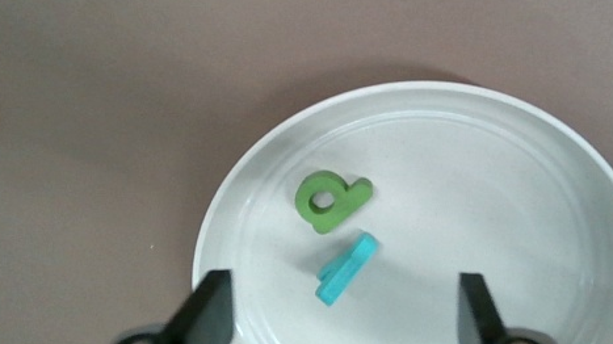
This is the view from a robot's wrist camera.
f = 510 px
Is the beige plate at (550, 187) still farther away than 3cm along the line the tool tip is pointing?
yes
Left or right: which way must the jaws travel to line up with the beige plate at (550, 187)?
right
